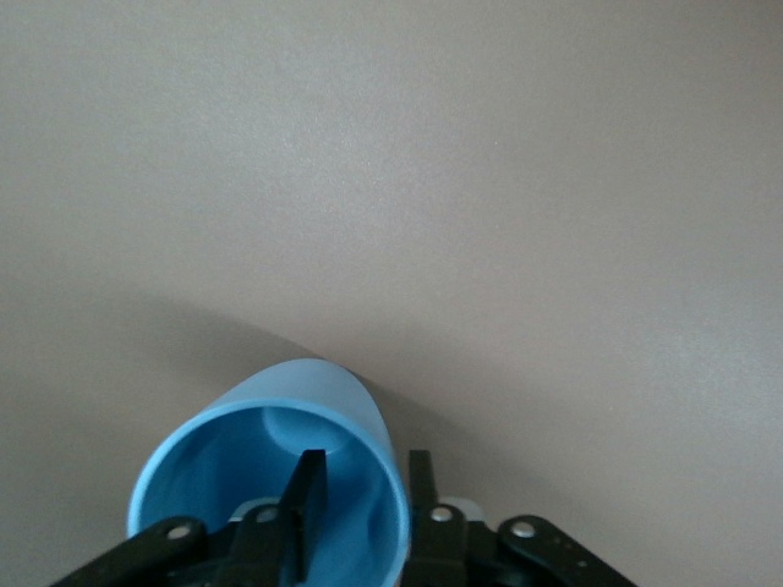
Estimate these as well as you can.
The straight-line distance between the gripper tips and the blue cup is 5.4 cm.
